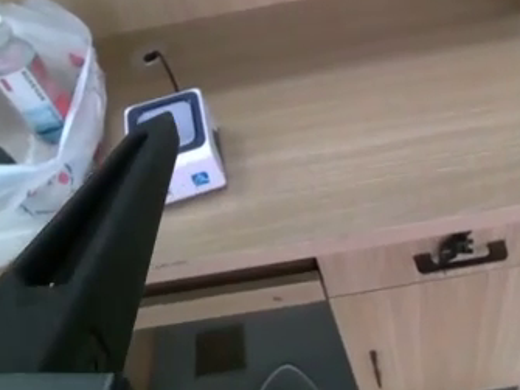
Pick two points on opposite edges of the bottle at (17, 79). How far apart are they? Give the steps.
Physical size ~ 5.3 cm
Edges: (2, 91), (40, 61)
Size in the image = sqrt((40 - 2)**2 + (91 - 61)**2) = 48 px
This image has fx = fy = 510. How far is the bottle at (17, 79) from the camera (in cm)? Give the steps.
Distance from the camera = focal length * physical size / size in the image = 510 * 5.3 / 48 = 56.3 cm
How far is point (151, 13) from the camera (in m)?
0.76
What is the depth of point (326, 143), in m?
0.62
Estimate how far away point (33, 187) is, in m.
0.53
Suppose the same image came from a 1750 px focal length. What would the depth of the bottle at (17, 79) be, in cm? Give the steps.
Distance from the camera = focal length * physical size / size in the image = 1750 * 5.3 / 48 = 193.2 cm
